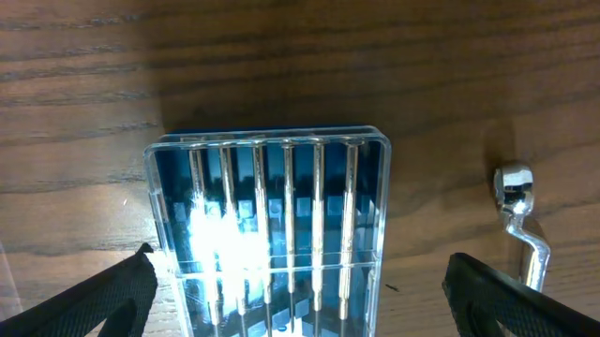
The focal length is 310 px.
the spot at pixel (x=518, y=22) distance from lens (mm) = 92
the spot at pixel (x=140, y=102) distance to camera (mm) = 93
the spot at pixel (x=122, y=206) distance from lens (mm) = 106
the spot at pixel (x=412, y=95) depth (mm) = 98
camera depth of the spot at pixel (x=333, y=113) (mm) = 99
